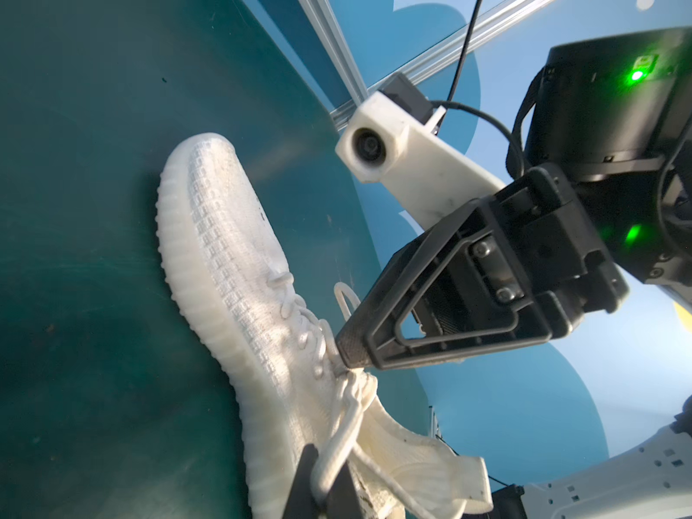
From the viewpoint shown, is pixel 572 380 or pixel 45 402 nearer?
pixel 45 402

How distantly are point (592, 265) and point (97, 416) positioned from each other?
19.7cm

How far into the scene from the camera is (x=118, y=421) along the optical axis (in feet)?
0.318

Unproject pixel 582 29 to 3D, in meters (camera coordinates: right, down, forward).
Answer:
(0.456, -0.416, 0.649)

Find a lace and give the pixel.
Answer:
[332, 449]

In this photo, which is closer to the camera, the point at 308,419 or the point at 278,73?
the point at 308,419

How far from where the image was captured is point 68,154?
11.3cm

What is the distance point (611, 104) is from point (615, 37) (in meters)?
0.026

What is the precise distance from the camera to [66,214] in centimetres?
10.5

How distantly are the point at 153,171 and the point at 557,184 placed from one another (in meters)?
0.194

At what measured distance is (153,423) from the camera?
0.355ft

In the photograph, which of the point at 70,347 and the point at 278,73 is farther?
the point at 278,73

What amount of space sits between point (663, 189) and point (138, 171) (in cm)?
26.3

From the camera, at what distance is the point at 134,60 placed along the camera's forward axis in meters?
0.165

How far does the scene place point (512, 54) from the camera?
0.681 metres

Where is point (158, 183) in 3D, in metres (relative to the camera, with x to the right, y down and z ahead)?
(-0.102, -0.038, 0.152)

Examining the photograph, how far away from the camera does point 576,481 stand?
14.65 inches

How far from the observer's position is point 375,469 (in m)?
0.128
